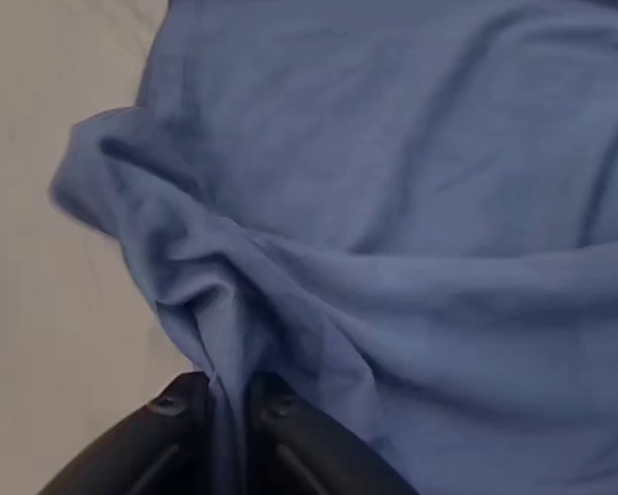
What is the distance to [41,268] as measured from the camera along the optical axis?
16.3cm

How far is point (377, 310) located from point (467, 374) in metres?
0.037

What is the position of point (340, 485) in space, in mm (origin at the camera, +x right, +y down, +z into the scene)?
(7, 42, 70)

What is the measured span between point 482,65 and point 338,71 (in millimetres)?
82

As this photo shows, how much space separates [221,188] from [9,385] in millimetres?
122

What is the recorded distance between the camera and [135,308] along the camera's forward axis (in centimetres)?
15.7

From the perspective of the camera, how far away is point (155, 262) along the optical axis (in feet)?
0.394

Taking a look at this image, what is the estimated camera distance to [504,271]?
0.454 feet

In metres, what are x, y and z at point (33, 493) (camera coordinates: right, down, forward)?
(-0.094, 0.095, 0.121)

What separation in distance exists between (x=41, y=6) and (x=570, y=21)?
1.293 ft

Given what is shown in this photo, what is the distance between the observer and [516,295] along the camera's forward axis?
138 millimetres

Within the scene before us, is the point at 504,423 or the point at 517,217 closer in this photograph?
the point at 504,423

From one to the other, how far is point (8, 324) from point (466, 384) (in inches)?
6.92

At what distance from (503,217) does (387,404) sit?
88 mm

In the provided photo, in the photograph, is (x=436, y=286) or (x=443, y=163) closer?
(x=436, y=286)

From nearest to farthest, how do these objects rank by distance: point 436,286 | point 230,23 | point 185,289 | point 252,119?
point 185,289 → point 436,286 → point 252,119 → point 230,23

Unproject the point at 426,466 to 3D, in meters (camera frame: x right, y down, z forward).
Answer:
(0.041, 0.072, 0.130)

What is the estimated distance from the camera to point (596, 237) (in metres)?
0.164

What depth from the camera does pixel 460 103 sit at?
20.2cm

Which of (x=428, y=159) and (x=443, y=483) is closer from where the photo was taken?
(x=443, y=483)

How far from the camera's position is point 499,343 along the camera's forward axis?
0.458 ft

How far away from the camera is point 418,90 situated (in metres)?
0.202

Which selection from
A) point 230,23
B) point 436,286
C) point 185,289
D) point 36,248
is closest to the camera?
point 185,289
